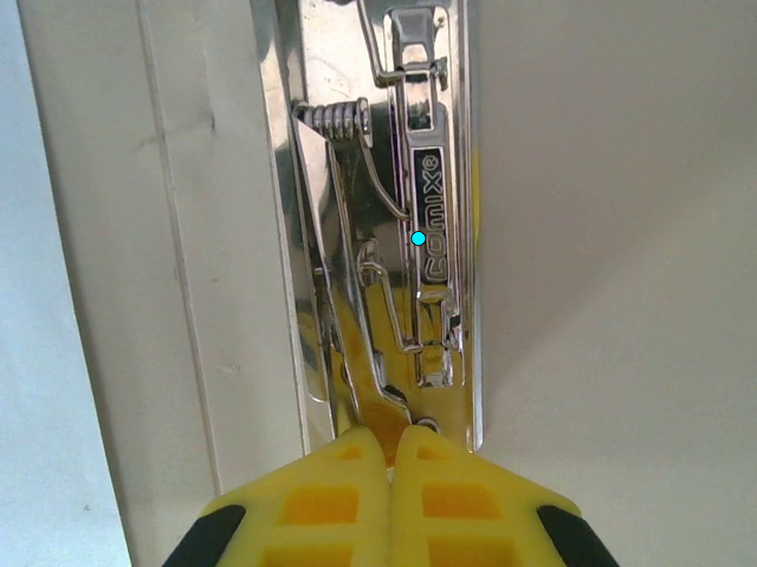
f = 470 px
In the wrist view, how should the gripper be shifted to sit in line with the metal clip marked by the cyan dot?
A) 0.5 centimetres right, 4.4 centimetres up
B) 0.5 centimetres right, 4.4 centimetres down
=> A
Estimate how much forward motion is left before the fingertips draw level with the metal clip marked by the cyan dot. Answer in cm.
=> 0.9 centimetres
